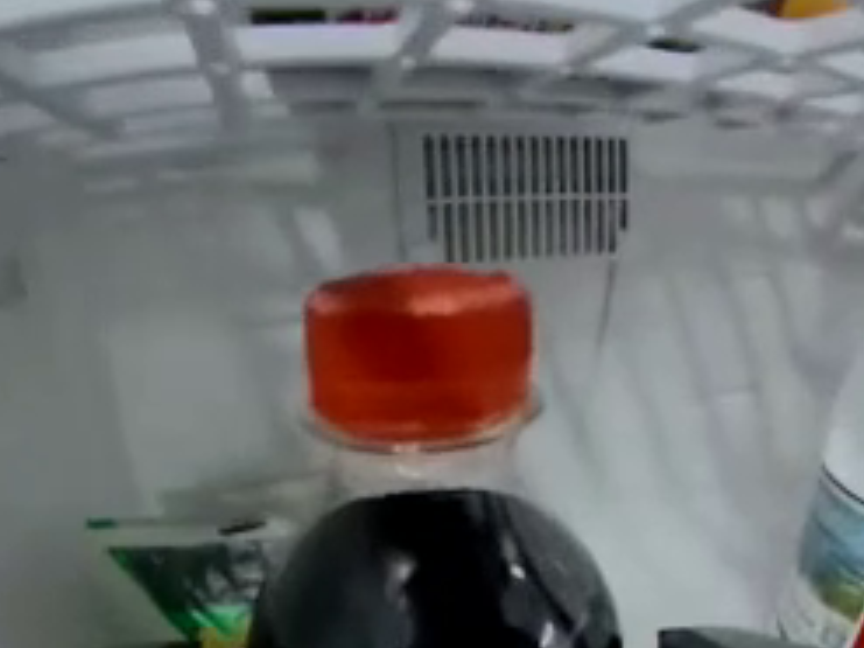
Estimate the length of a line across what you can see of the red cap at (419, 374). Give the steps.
Real size ≈ 2.9 cm
Opposite edges: (419, 267), (419, 439)
Size in pixels = 439 - 267 = 172 px
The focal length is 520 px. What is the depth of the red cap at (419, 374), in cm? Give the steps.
Depth = focal length × real size / size in pixels = 520 × 2.9 / 172 = 8.8 cm
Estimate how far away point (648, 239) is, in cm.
21.8
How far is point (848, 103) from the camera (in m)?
0.130
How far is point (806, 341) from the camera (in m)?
0.254
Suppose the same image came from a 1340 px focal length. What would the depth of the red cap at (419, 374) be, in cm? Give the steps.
Depth = focal length × real size / size in pixels = 1340 × 2.9 / 172 = 22.6 cm
